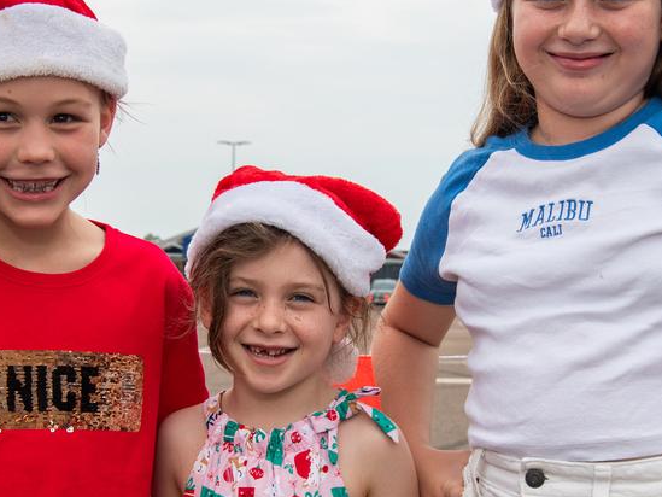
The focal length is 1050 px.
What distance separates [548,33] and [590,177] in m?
0.27

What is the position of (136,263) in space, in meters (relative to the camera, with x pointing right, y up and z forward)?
(-0.40, -0.03, 2.16)

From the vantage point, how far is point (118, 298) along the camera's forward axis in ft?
6.85

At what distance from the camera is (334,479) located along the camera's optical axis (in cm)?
214

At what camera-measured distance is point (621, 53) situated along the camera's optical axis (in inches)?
73.6

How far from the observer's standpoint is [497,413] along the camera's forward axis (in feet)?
6.16

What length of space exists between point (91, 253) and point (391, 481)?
2.54 ft

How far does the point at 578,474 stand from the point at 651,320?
11.1 inches

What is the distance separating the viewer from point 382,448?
2.19m

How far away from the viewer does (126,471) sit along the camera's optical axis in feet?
6.74

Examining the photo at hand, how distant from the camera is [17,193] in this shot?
1.99 metres

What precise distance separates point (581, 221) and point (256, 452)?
818 mm

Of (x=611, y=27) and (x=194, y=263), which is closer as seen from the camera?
(x=611, y=27)

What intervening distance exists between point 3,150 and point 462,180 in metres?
0.91

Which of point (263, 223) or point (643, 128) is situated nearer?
point (643, 128)

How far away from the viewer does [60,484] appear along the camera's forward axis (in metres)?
1.98

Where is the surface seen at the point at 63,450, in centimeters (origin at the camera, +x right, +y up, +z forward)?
(-51, -39, 200)

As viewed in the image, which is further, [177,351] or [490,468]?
[177,351]

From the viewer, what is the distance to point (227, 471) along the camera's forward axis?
215 centimetres

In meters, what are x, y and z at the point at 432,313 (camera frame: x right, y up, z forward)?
(0.22, -0.14, 2.33)

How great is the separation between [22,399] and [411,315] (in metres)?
0.87
